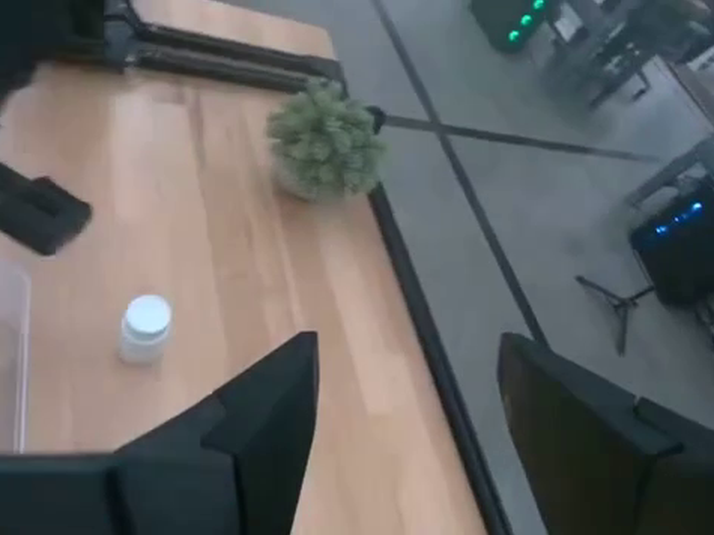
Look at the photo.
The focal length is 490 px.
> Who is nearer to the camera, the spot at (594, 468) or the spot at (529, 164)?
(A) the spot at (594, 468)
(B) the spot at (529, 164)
(A)
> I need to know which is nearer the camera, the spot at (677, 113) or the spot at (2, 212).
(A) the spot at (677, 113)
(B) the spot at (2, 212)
(B)
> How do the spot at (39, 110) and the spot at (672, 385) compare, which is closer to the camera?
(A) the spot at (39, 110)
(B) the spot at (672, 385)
(A)
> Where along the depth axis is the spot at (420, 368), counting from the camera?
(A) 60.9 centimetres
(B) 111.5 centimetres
(A)
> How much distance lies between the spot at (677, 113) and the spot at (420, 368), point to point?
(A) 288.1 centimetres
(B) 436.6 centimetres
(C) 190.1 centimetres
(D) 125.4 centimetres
(B)
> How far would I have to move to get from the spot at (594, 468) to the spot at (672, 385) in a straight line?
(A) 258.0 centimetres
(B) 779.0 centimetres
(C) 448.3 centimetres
(A)
